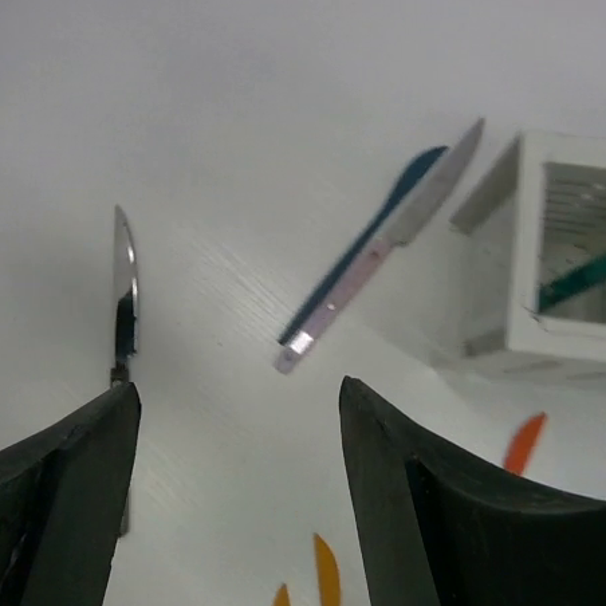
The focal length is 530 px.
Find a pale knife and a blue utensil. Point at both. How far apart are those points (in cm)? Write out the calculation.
Pale knife: at (342, 298), depth ≈ 37.1 cm
Blue utensil: at (416, 177), depth ≈ 38.3 cm
Difference across the image ≈ 10.4 cm
Depth difference = 38.3 − 37.1 = 1.2 cm
Straight-line distance = √(difference across the image² + depth difference²) = √(10.4² + 1.2²) = 10.5 cm
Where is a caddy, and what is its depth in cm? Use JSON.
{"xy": [577, 338], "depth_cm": 23.5}
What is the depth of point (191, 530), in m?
0.363
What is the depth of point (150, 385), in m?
0.379
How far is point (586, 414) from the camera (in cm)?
35.2
